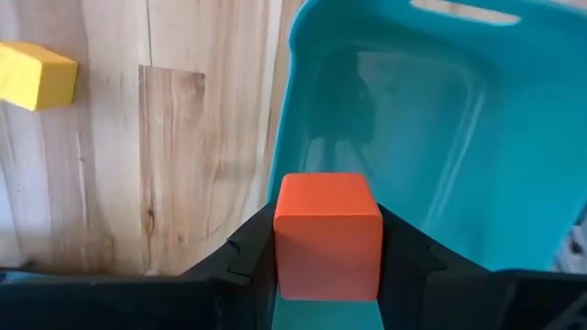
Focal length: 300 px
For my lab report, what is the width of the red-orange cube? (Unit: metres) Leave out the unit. 0.030
